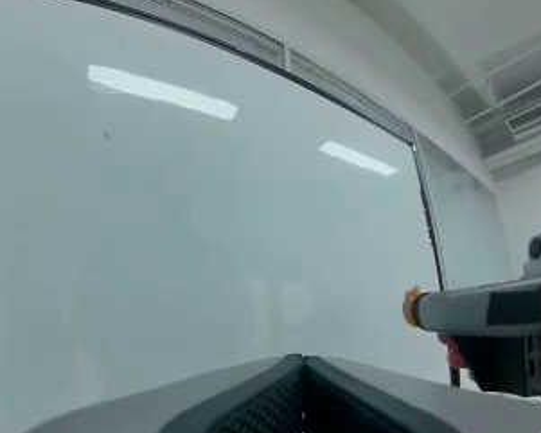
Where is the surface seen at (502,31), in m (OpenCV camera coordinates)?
(2.177, -1.836, 1.766)

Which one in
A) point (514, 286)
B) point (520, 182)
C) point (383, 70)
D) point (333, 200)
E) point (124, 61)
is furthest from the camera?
point (520, 182)

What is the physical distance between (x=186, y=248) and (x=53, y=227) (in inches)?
6.28

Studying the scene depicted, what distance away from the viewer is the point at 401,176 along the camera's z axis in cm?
69.0

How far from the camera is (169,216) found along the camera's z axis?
1.133ft

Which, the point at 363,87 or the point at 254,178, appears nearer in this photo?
the point at 254,178

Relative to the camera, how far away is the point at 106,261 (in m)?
0.290

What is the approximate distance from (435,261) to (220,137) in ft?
2.111

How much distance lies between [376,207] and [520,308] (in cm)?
49.6

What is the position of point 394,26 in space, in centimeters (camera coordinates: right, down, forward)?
(109.9, -178.1, 204.8)

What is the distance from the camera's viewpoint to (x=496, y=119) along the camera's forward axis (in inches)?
105.63

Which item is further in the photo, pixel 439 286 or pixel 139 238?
pixel 439 286

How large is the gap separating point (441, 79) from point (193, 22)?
2863 mm

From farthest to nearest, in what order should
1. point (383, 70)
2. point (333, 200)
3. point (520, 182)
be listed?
1. point (520, 182)
2. point (383, 70)
3. point (333, 200)

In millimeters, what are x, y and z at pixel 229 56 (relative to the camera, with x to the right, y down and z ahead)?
(-84, -306, 480)

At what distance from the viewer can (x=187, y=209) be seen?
36.1cm

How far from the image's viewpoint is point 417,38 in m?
2.127

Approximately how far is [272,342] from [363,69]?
1.789 m

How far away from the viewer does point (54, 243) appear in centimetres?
26.5

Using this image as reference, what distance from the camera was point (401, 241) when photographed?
0.603 m

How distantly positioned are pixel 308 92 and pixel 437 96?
2.751 m

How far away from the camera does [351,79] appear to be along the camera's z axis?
1.447 metres

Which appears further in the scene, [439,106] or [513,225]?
[513,225]
